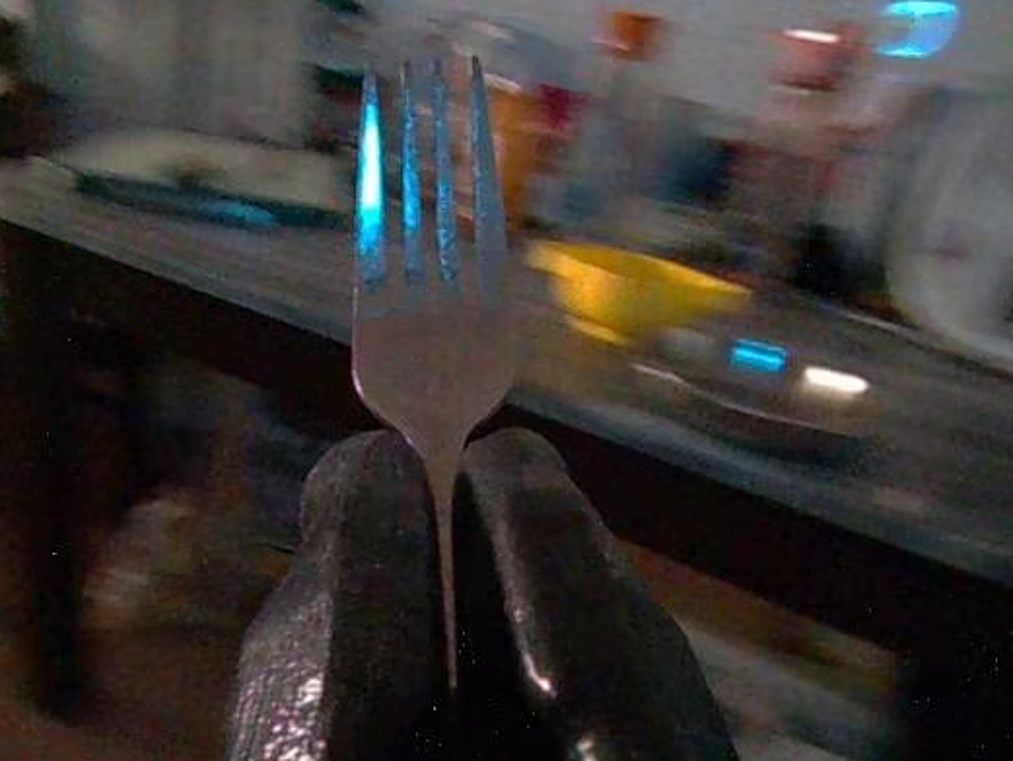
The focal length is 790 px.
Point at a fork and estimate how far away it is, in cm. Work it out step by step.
Position in the image: (430, 339)
Endpoints: (356, 385), (510, 385)
Size in the image = 510 - 356 = 154 px
Actual size ≈ 2.1 cm
Distance from the camera = focal length · actual size / size in the image = 790 · 2.1 / 154 = 10.8 cm
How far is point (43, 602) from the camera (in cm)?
94.3
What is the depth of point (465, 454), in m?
0.10
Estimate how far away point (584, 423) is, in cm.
47.6
